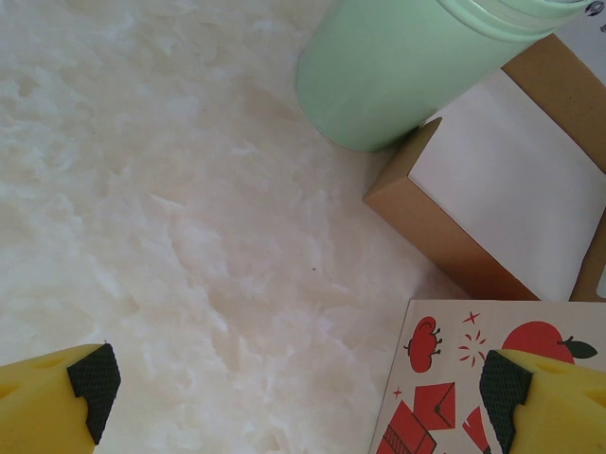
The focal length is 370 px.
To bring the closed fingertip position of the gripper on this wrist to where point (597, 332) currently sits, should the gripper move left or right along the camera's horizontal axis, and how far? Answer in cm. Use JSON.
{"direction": "right", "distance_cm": 12.4}

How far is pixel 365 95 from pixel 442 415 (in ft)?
0.633

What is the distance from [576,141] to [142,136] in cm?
39.5

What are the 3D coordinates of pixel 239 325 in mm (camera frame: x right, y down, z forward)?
(-37, 61, 237)

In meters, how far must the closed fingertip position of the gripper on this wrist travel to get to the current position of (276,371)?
0.157

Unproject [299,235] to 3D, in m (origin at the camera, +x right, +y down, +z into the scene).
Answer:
(0.002, 0.004, 0.262)

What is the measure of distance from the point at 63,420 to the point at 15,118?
213 mm

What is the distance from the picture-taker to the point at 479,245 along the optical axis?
238mm

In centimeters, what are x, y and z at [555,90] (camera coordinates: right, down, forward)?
(23.7, -12.8, 33.8)

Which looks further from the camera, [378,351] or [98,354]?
[378,351]

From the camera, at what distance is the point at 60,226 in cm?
21.5

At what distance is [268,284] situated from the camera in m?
0.248

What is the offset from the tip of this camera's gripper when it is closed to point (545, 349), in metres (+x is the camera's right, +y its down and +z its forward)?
(0.114, 0.021, 0.076)

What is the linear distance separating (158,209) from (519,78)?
0.343 meters

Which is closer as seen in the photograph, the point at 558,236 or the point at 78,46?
the point at 78,46

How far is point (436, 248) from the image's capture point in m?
0.273

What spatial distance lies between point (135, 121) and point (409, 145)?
0.191 metres

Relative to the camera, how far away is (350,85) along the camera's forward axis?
231 mm

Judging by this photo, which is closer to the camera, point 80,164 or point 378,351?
point 80,164

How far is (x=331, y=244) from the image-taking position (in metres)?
0.269

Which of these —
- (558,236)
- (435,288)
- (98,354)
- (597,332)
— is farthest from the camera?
(558,236)

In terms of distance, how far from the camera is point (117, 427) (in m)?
0.205

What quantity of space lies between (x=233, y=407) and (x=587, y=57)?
0.490 metres

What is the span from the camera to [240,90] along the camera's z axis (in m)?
0.269

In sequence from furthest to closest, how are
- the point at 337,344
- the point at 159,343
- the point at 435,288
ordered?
the point at 435,288 → the point at 337,344 → the point at 159,343

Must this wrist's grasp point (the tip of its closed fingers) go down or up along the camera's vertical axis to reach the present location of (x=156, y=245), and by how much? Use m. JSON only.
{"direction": "up", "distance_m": 0.025}

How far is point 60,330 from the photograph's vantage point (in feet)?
0.671
